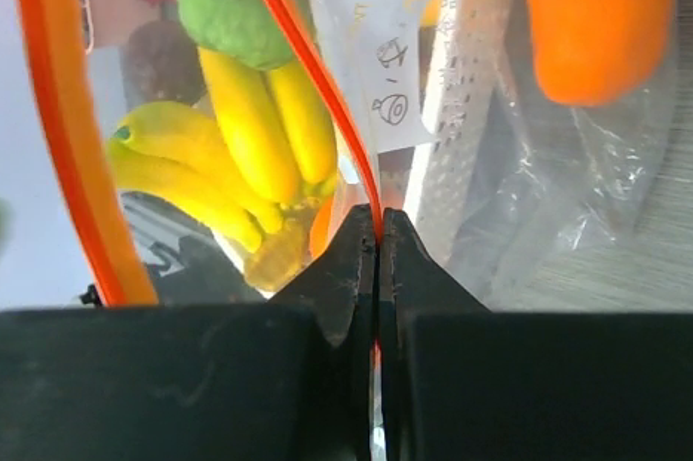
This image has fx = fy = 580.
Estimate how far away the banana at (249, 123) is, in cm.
36.4
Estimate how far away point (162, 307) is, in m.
0.04
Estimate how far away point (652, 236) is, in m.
0.30
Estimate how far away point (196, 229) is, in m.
0.71
